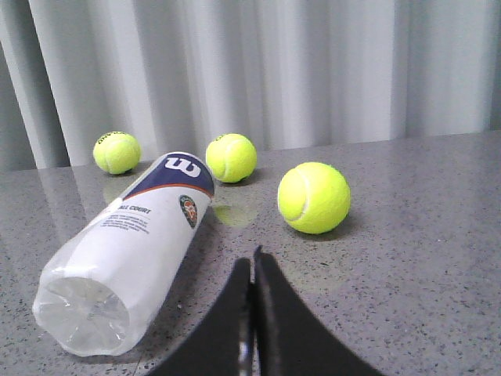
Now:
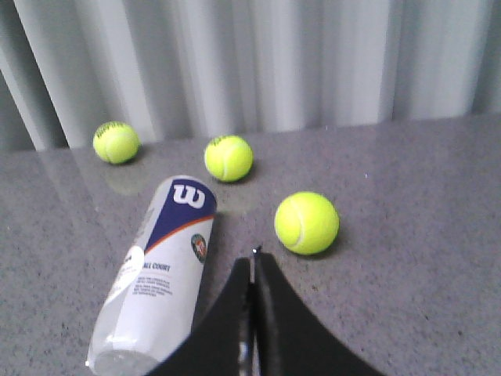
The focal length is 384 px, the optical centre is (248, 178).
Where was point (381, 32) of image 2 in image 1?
[388, 45]
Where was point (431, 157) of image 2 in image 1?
[452, 161]
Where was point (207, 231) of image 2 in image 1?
[201, 203]
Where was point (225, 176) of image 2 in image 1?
[226, 174]
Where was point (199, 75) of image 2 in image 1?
[205, 91]
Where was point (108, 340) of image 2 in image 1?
[59, 269]
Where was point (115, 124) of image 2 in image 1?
[117, 132]
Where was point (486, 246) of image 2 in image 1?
out of view
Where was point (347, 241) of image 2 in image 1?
[361, 225]
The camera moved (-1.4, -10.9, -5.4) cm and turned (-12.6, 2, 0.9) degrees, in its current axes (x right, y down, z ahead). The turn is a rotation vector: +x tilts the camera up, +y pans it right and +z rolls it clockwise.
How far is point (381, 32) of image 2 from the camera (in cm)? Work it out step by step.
Same point in image 1: (388, 45)
Lens distortion: small
With the camera's turn undone = (388, 45) rotated by (12.6, -2, -0.9) degrees = (384, -59)
Disparity in y = -59 - 32 = -91 px
Pixels from centre = -59 - 178 = -237 px
Depth = (focal length * move down - pixels from centre * move ahead) / disparity = (384 * (-10.9) - (-237) * (-5.4)) / (-91) = (-4185.6 - 1279.8) / (-91) = -5465.4 / (-91) = 60.1 cm
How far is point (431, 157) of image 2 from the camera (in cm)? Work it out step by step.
Same point in image 1: (452, 161)
Lens distortion: small
With the camera's turn undone = (452, 161) rotated by (12.6, -2, -0.9) degrees = (441, 72)
Disparity in y = 72 - 157 = -85 px
Pixels from centre = 72 - 178 = -106 px
Depth = (focal length * move down - pixels from centre * move ahead) / disparity = (384 * (-10.9) - (-106) * (-5.4)) / (-85) = (-4185.6 - 572.4) / (-85) = -4758 / (-85) = 56.0 cm
